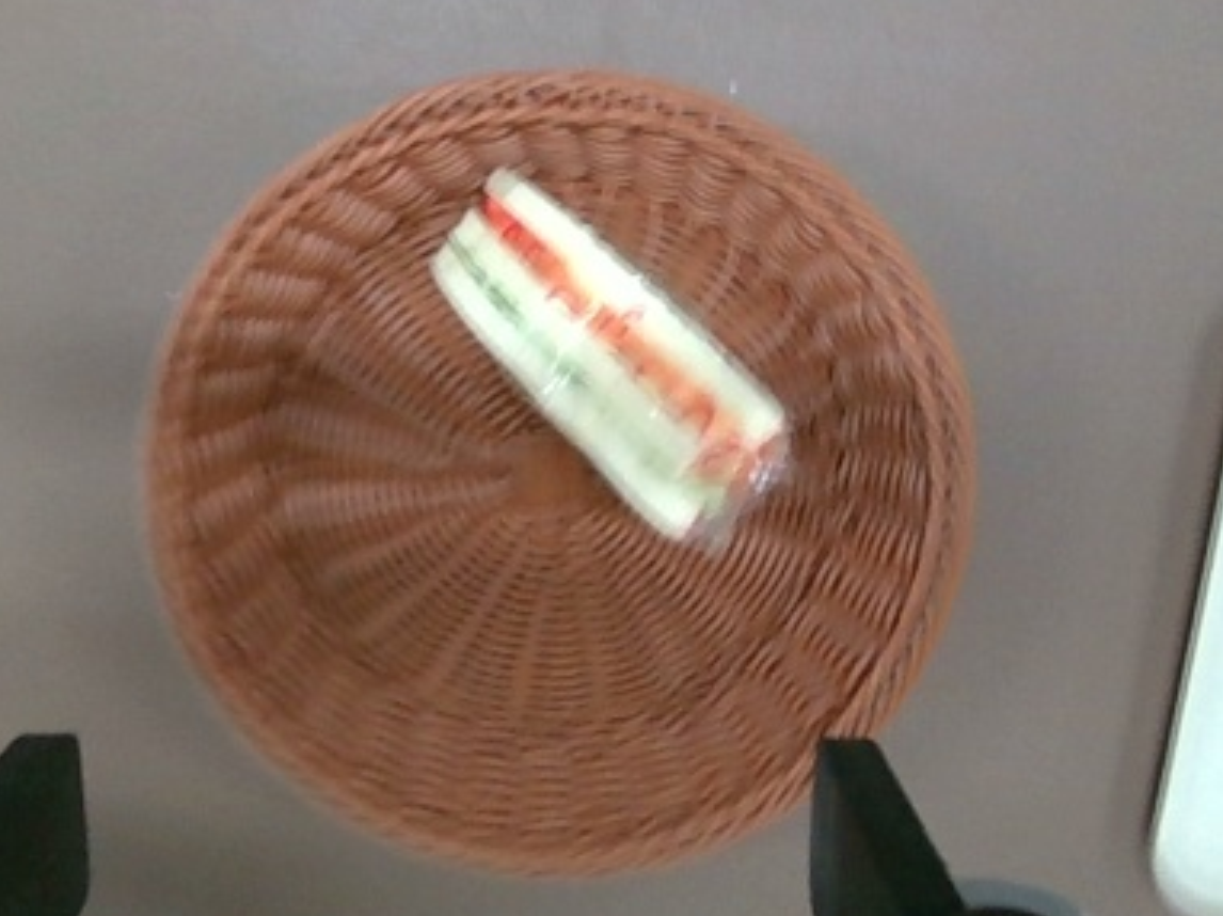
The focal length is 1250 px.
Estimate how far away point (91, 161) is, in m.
0.475
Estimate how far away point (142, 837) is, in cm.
52.1
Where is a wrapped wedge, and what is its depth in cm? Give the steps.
Position in the image: (613, 363)
Edge pixels: (551, 417), (667, 297)
Size in pixels = √((667 - 551)² + (417 - 297)²) = 167 px
Real size ≈ 5.2 cm
Distance from the camera = focal length × real size / size in pixels = 1250 × 5.2 / 167 = 38.9 cm
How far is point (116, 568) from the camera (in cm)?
50.1
